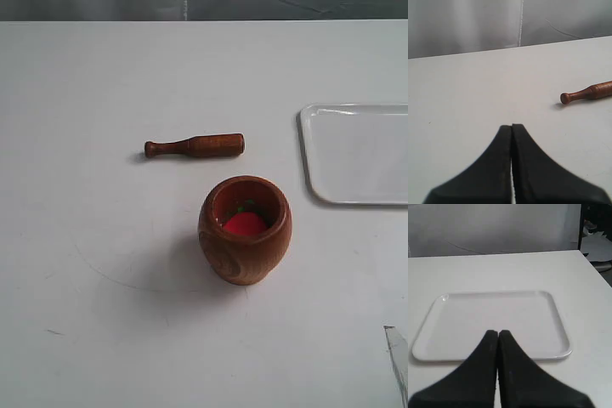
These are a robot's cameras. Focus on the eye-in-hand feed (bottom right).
Q: In 3D, how far are the fingertips from the empty white tray at pixel [492, 324]?
A: 48.0 centimeters B: 28.4 centimeters C: 16.8 centimeters
A: B
